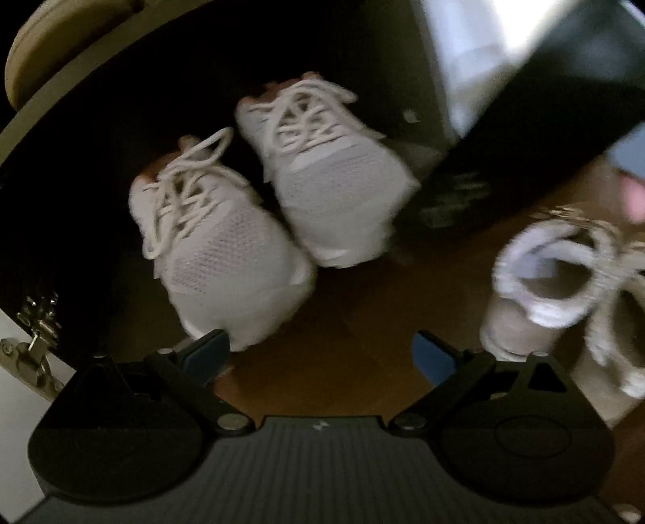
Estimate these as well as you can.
**Question:** point (306, 332) vs point (370, 9), which is further away
**Answer:** point (306, 332)

**Question:** Tell me how far into the scene point (352, 397) sits, measured from the camera. Report lengths in millimetres. Number only.
**Answer:** 268

**Question:** What's the depth of point (311, 389) in this frame? Report lengths in millimetres. Number only.
**Answer:** 288

**Question:** How far away does point (429, 100) sit from the point where this was shot? Report lengths in millimetres. Number only.
**Answer:** 230

**Question:** Say whether point (416, 265) sits closer to the lens than point (546, 306) does. Yes or no?
**Answer:** No

